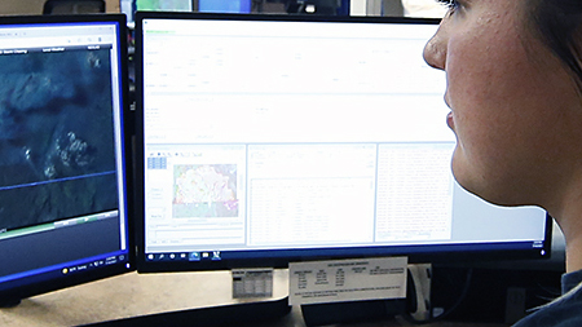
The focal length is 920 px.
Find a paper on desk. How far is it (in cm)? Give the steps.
Position in the image: (347, 281)
Opposite edges: (290, 283), (404, 275)
Apparent size = sqrt((404 - 290)^2 + (283 - 275)^2) = 114 px
True size: about 13.6 cm
Distance = focal length * true size / apparent size = 920 * 13.6 / 114 = 109.8 cm
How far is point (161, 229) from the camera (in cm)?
104.0
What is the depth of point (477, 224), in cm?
109.1
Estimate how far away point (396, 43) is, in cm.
104.9
